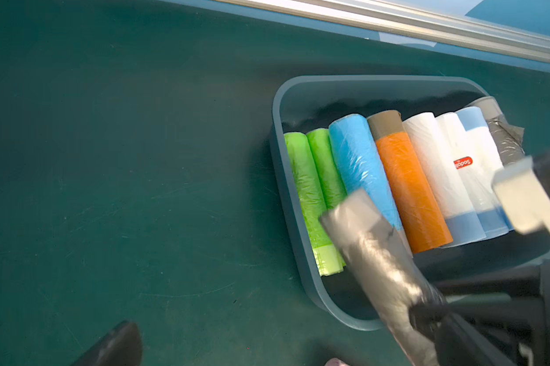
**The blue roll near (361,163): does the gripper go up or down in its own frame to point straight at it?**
To aim directly at the blue roll near (361,163), the end effector must shift, in its own frame, down.

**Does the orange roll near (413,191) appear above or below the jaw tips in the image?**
The orange roll near (413,191) appears above the jaw tips in the image.

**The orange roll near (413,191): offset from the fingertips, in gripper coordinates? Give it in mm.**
The TCP reaches the orange roll near (413,191) after a tool-frame translation of 129 mm to the right, 76 mm down and 188 mm forward.

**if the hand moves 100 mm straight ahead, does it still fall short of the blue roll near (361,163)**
Yep

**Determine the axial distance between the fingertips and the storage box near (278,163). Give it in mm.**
Along the gripper's pointing direction, the storage box near (278,163) lies ahead of the fingertips by 203 mm.

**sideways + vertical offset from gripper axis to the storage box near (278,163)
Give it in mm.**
The sideways and vertical offset from the gripper's axis to the storage box near (278,163) is 7 mm to the left and 54 mm down.

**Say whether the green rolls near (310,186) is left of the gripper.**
Nope

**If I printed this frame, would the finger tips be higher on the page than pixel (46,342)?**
Yep.

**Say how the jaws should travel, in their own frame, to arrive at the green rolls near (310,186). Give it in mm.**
Using the gripper's own axes, the move from the fingertips to the green rolls near (310,186) is 26 mm to the right, 80 mm down and 203 mm forward.

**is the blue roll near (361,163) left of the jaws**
Nope

